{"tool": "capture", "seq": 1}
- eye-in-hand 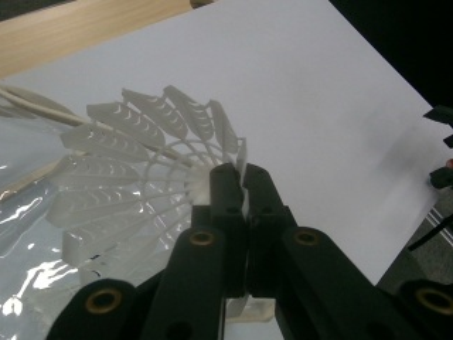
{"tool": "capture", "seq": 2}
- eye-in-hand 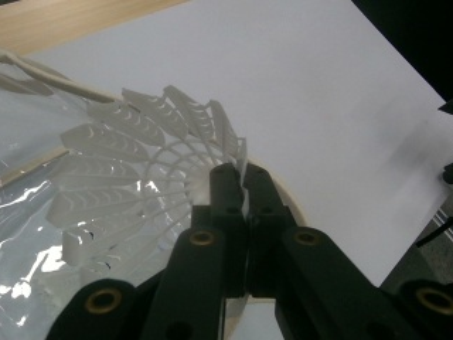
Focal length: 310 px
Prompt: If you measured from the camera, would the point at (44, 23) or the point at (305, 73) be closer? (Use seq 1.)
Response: the point at (44, 23)

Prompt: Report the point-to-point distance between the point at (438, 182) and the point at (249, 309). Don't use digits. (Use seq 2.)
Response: thirty-nine centimetres

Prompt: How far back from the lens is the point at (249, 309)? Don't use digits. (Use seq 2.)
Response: thirty-five centimetres

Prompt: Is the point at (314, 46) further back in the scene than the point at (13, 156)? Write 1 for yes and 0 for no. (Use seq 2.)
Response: 1

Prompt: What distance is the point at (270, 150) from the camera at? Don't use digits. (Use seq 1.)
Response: forty-five centimetres

